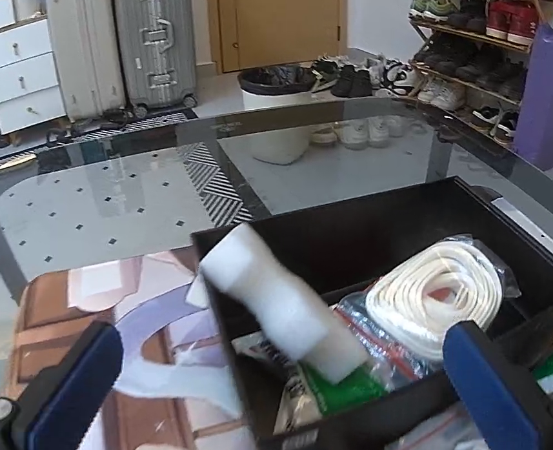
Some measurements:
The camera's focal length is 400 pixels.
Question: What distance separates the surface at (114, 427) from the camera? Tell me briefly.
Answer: The camera depth at the surface at (114, 427) is 7.2 inches.

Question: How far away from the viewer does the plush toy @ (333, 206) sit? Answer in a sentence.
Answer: This image doesn't seem to have a plush toy in it.

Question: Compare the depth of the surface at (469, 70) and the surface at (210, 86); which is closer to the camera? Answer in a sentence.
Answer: Of the surface at (469, 70) and the surface at (210, 86), the lower depth value goes to the surface at (469, 70).

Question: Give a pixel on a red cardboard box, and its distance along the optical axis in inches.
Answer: There isn't a red cardboard box in this view.

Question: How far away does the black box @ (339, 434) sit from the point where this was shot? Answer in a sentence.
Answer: The camera is separated from the black box @ (339, 434) by 5.1 inches.

